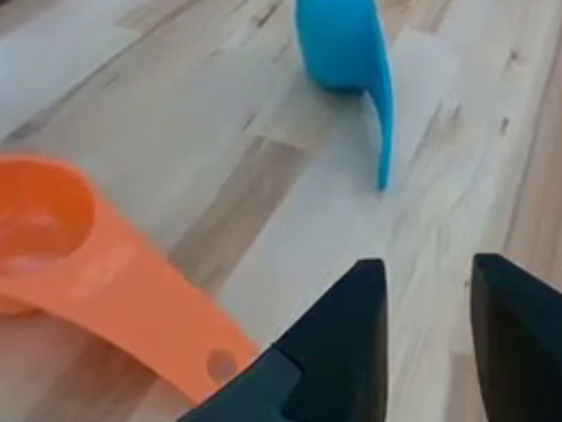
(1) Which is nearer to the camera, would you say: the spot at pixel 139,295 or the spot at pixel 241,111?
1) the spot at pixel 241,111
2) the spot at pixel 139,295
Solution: 2
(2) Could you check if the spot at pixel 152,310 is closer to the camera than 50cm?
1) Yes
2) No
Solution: 1
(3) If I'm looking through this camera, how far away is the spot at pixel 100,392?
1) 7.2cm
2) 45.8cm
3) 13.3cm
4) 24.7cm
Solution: 4
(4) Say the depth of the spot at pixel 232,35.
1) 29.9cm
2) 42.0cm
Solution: 2
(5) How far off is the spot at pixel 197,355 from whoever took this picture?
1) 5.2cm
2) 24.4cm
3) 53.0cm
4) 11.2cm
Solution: 2
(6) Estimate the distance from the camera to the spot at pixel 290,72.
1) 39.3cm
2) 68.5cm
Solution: 1
